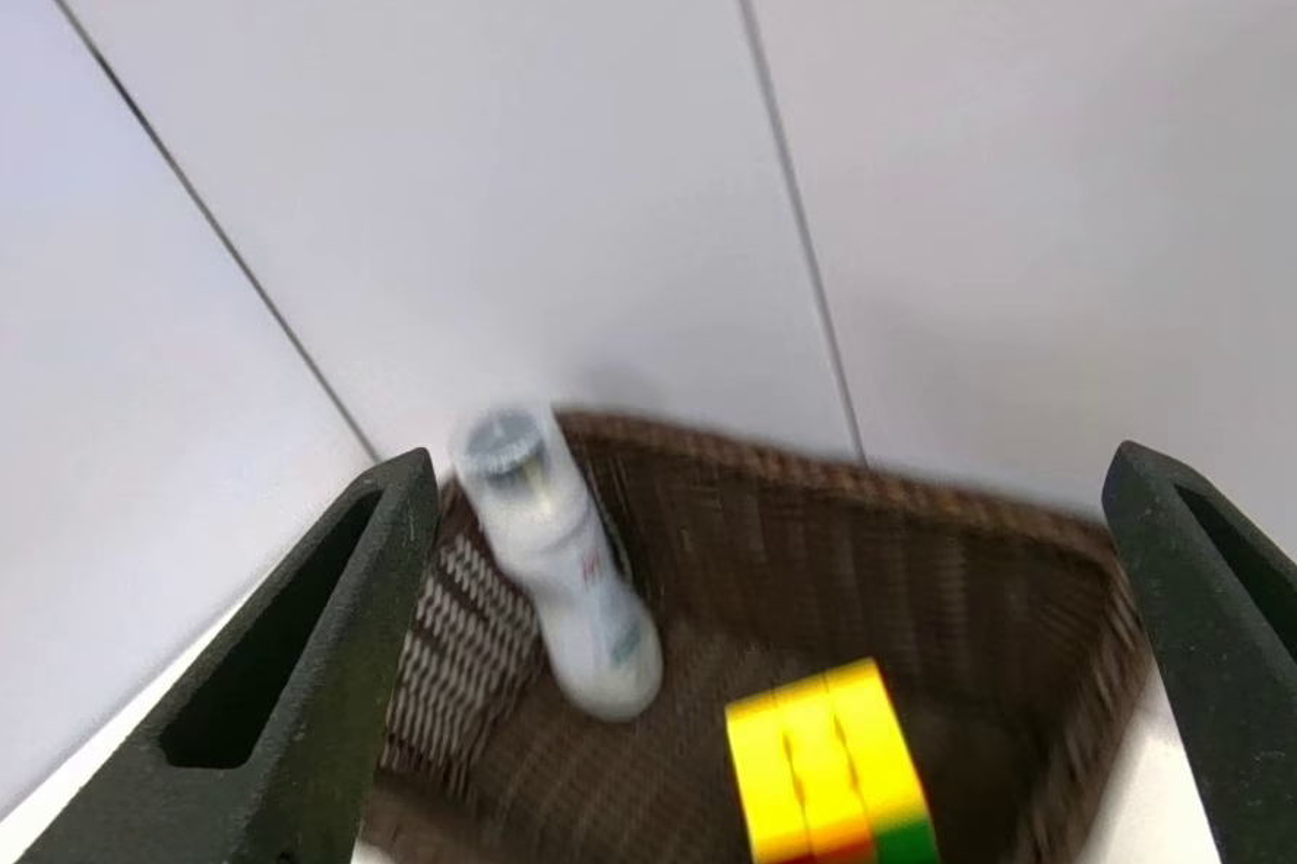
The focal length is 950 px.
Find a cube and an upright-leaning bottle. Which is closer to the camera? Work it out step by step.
Cube: at (838, 791), depth ~ 29.5 cm
Upright-leaning bottle: at (566, 572), depth ~ 36.3 cm
Depths: 29.5 < 36.3
Closer: cube
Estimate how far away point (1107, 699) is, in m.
0.254
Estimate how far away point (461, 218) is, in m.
0.410
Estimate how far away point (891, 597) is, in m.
0.366
